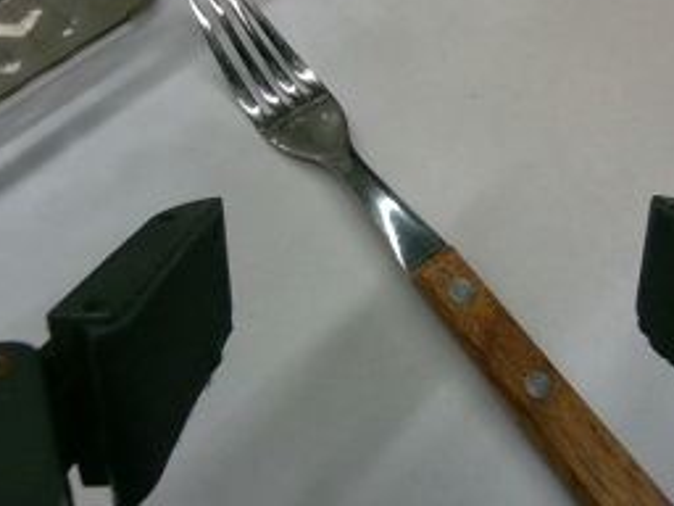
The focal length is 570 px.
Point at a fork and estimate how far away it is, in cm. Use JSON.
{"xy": [290, 106], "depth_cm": 16.7}
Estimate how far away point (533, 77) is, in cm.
18.1
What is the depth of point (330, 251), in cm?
15.1
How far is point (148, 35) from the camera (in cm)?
17.9
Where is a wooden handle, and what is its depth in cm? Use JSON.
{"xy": [593, 462], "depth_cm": 12.1}
